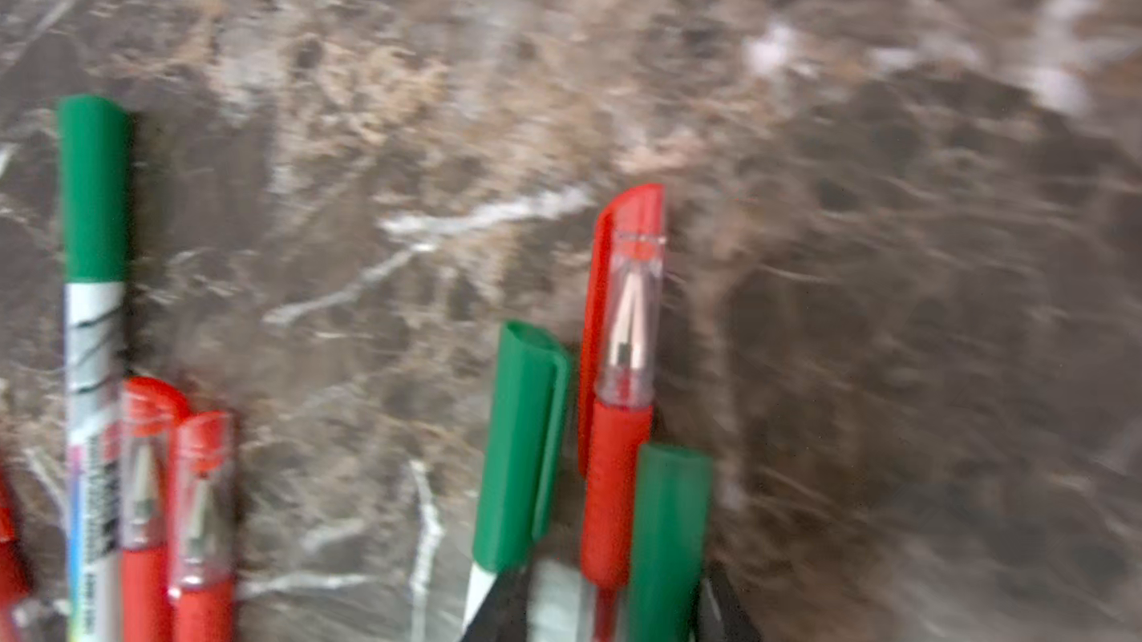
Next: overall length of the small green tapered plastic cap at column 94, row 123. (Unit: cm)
4.2 centimeters

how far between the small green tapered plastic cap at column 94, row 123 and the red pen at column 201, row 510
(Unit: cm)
9.0 centimeters

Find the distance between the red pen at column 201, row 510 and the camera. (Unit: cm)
12.2 centimeters

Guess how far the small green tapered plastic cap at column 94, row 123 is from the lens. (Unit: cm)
12.9 centimeters

